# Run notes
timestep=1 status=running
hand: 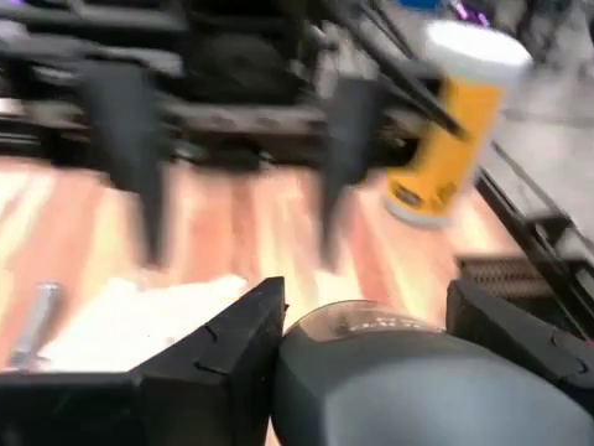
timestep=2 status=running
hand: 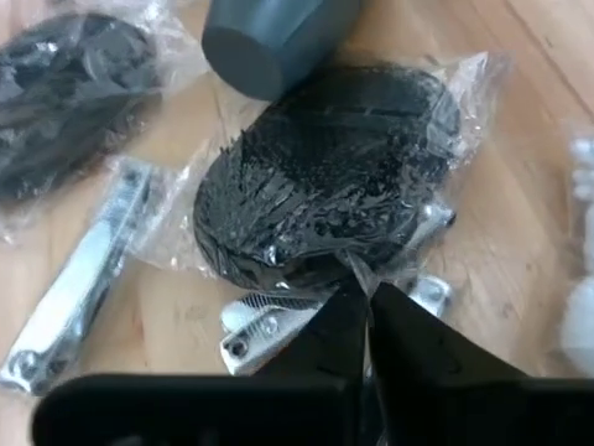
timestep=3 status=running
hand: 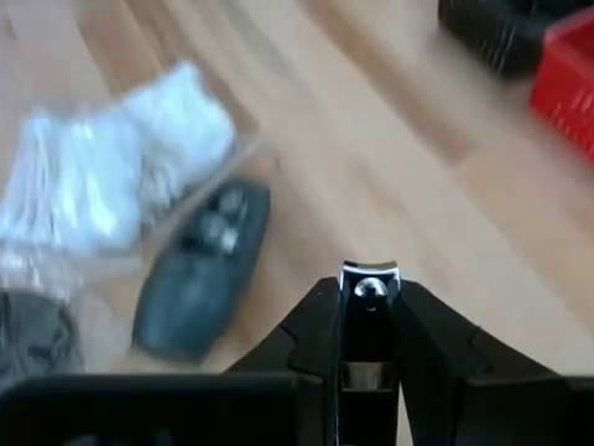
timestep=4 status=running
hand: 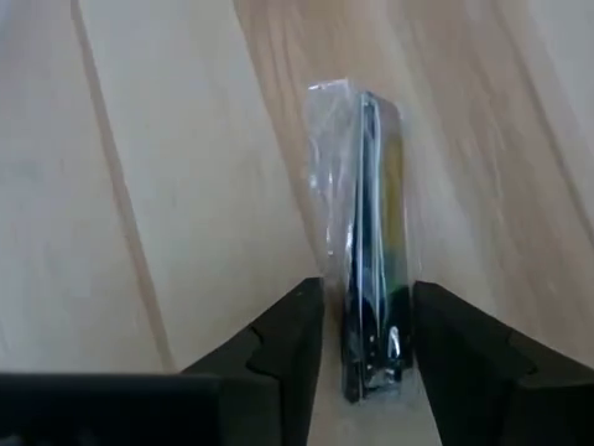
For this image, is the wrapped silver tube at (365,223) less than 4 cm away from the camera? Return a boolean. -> false
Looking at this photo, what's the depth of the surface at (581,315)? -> 9.0 cm
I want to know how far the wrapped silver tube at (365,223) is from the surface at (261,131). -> 3.2 cm
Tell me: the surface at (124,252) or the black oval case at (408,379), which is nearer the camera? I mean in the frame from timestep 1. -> the black oval case at (408,379)
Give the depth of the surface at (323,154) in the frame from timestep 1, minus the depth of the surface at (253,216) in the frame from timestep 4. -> 6.3 cm
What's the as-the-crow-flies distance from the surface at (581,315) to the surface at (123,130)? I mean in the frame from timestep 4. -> 11.5 cm
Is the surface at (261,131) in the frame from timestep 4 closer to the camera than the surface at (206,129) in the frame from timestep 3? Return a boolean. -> true
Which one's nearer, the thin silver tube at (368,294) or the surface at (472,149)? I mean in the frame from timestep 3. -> the thin silver tube at (368,294)
